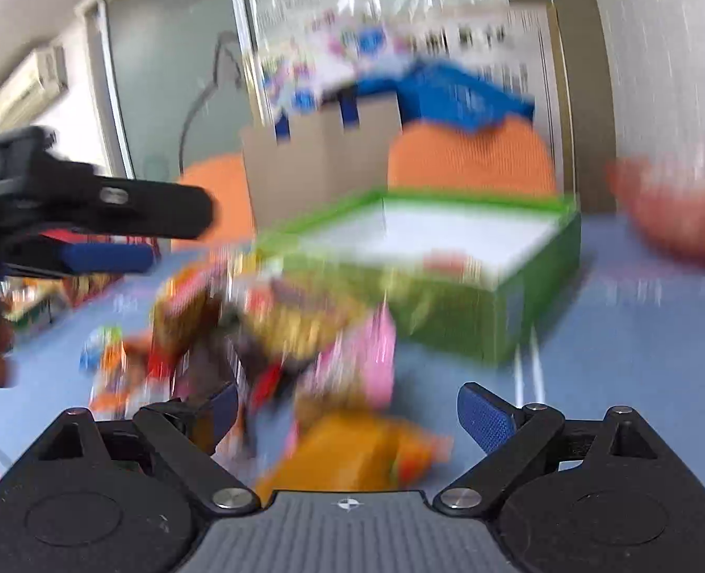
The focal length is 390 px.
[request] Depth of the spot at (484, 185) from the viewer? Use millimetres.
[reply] The camera sees the spot at (484, 185) at a depth of 709 millimetres.
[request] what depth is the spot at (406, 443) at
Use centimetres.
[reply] Seen from the camera, the spot at (406, 443) lies at a depth of 16.5 centimetres.
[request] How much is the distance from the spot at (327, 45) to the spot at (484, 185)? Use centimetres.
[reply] Straight-line distance, the spot at (327, 45) to the spot at (484, 185): 57.2 centimetres.
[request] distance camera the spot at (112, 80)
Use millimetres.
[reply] The spot at (112, 80) lies at roughly 1225 millimetres from the camera.
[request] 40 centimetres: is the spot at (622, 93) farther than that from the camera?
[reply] Yep.
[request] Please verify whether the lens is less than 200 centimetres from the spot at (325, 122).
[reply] Yep.
